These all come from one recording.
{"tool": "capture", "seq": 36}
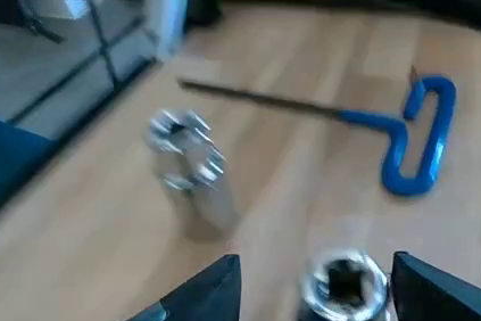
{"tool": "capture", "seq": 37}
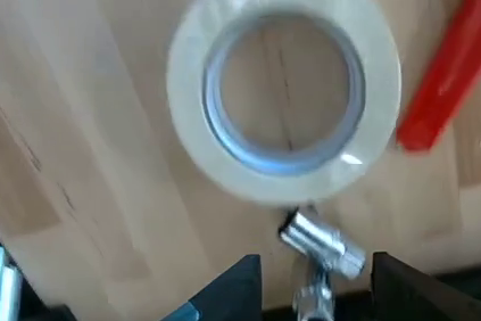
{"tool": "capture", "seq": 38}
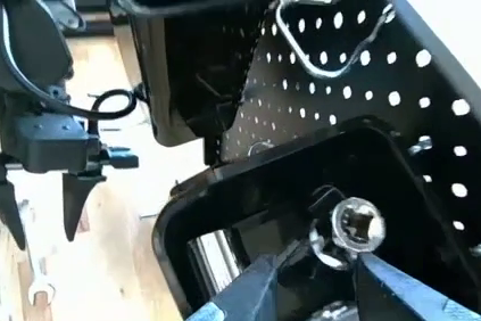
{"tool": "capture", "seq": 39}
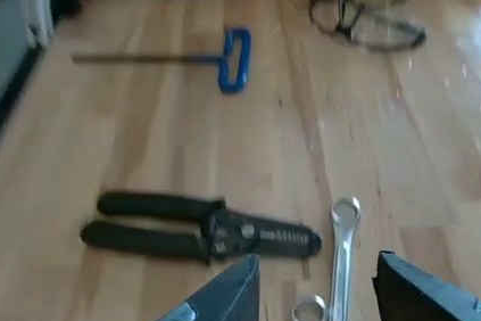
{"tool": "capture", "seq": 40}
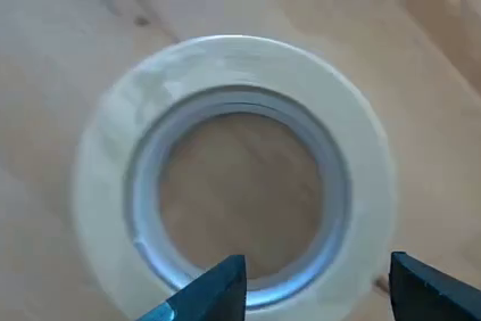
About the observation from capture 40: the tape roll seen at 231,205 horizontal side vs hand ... Left
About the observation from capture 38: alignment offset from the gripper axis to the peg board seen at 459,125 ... Right: 5.4 centimetres; up: 3.6 centimetres
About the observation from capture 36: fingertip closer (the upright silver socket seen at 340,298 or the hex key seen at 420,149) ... The upright silver socket
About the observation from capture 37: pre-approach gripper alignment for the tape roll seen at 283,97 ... Left: 1.2 centimetres; up: 4.0 centimetres
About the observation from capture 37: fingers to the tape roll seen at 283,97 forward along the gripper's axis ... 13.0 centimetres
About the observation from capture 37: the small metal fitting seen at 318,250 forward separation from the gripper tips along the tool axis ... 11.7 centimetres
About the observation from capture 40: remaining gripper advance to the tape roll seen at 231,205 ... 6.1 centimetres
